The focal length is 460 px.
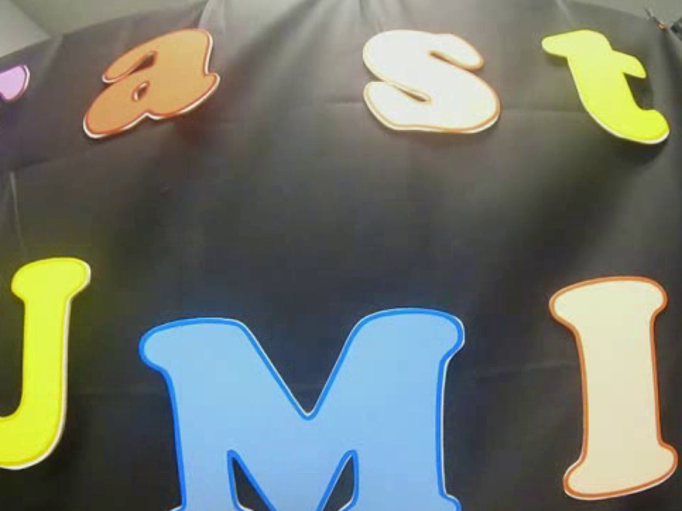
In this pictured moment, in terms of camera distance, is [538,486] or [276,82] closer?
[538,486]

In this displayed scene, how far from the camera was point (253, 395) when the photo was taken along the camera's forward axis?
1.395 ft

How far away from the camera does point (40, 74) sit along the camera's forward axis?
613 millimetres

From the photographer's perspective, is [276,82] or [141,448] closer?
[141,448]

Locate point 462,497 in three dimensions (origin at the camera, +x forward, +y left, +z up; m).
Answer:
(0.396, -0.129, -0.283)

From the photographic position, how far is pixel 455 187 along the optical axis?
1.761 ft

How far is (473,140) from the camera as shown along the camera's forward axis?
0.567m

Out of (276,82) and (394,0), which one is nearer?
(276,82)

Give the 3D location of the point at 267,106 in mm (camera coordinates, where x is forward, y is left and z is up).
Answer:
(591, 101, 238)

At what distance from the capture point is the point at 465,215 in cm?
52.1

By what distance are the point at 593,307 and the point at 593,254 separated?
79mm

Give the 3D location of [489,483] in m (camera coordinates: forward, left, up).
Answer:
(0.401, -0.159, -0.269)

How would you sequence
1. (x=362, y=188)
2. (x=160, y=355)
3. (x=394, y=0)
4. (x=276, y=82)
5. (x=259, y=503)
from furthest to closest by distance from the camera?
1. (x=394, y=0)
2. (x=276, y=82)
3. (x=362, y=188)
4. (x=160, y=355)
5. (x=259, y=503)

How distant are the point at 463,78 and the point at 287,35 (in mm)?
289

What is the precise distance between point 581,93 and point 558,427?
0.566 meters

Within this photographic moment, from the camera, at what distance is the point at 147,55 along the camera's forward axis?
631mm

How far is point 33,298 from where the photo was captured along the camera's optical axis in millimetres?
451

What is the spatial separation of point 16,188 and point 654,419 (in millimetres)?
919

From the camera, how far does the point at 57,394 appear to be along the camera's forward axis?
41.6cm

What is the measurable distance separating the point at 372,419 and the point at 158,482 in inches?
9.79

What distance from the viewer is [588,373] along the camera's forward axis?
44.2cm

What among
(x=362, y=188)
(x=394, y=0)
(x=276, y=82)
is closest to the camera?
(x=362, y=188)

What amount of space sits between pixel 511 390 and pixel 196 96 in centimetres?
60.2
